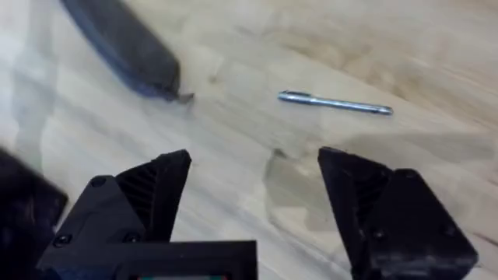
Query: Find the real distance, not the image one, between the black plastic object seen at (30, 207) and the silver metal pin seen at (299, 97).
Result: roughly 495 millimeters
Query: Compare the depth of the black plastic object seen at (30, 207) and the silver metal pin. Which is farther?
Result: the black plastic object
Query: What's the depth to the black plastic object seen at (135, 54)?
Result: roughly 378 millimeters
